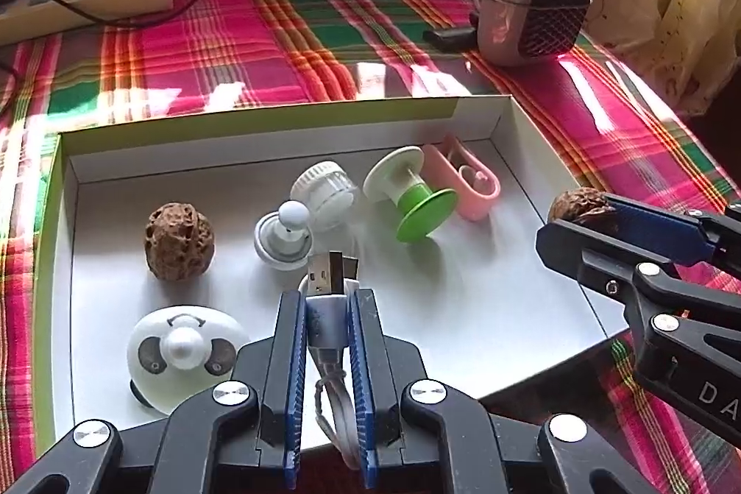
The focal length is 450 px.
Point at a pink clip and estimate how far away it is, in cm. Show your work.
Location: (449, 164)
Edges: (425, 145), (491, 207)
Size in pixels = √((491 - 425)² + (207 - 145)²) = 91 px
Physical size ≈ 4.7 cm
Depth = focal length · physical size / size in pixels = 450 · 4.7 / 91 = 23.2 cm
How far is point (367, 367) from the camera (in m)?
0.084
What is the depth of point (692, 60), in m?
0.584
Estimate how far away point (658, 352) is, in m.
0.082
